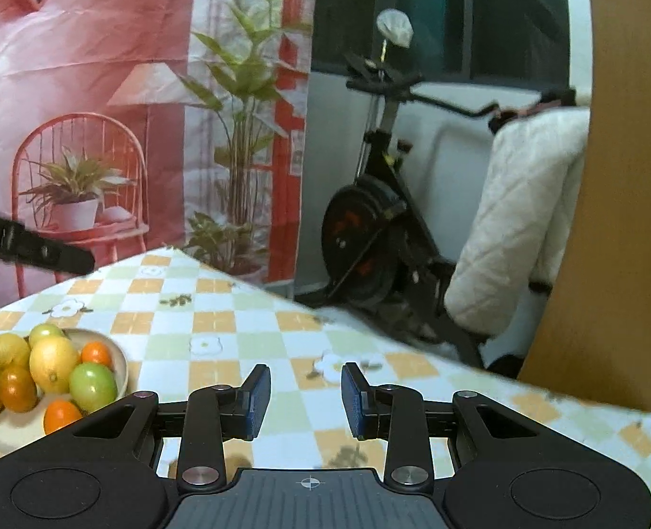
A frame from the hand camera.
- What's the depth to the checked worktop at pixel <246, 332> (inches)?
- around 16.7 inches
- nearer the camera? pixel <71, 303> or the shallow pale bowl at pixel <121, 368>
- the shallow pale bowl at pixel <121, 368>
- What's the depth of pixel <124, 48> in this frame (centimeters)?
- around 71.2 centimeters
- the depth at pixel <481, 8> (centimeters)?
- around 108.5 centimeters
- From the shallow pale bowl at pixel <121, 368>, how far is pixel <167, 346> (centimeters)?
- around 8.1 centimeters
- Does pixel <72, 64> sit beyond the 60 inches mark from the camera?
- no
